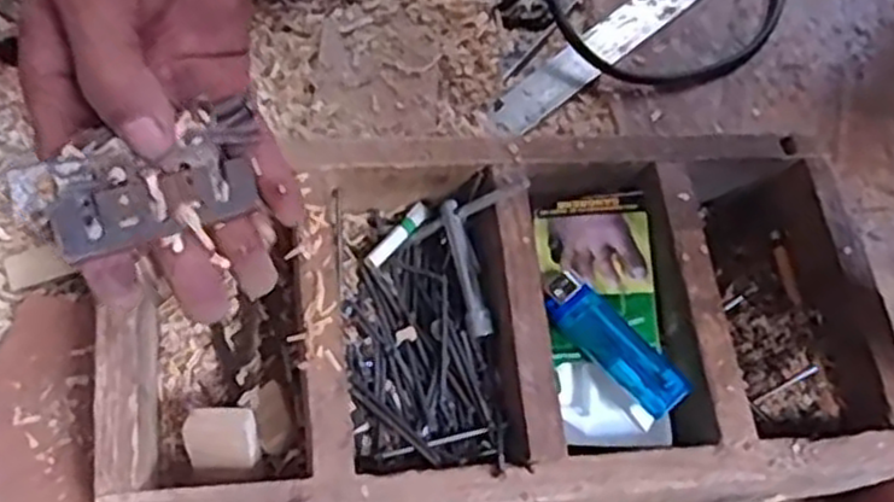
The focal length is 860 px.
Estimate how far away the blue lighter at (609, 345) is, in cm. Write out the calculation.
Edges: (544, 274), (681, 401)
Physical size ≈ 8.6 cm
Size in pixels = √((681 − 544)² + (401 − 274)²) = 187 px
Depth = focal length × physical size / size in pixels = 860 × 8.6 / 187 = 39.6 cm
